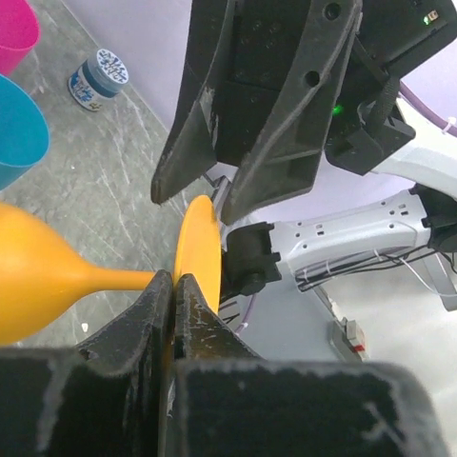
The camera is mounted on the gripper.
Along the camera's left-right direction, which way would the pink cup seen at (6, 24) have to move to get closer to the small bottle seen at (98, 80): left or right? right
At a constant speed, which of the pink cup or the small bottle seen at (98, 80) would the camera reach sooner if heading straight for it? the pink cup
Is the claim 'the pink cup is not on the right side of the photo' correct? yes
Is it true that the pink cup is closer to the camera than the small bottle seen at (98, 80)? yes
